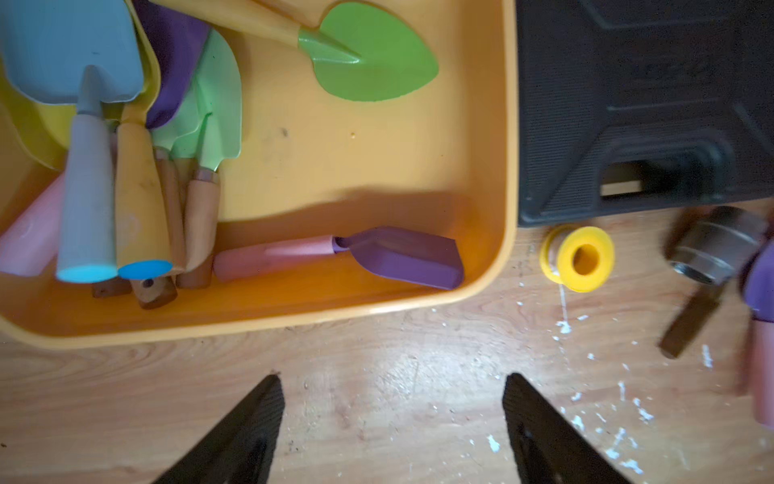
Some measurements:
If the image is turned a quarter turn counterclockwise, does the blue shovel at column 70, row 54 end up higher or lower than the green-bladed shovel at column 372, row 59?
lower
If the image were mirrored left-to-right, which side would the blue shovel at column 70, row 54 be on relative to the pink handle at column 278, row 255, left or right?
right
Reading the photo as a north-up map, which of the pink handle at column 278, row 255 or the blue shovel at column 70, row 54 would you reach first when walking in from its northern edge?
the blue shovel
